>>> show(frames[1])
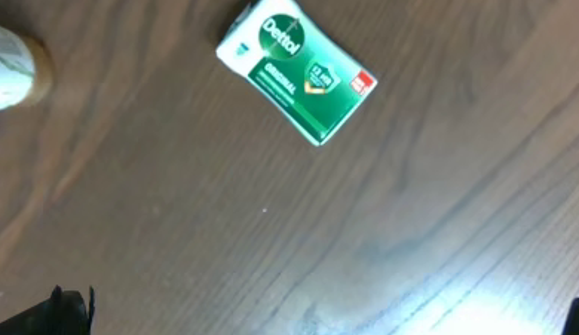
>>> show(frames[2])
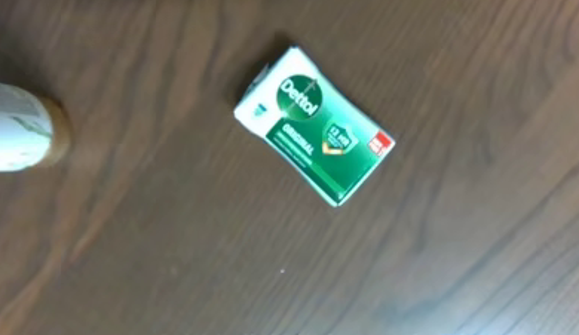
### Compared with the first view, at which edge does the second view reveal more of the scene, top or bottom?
Top

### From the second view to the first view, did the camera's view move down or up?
Down

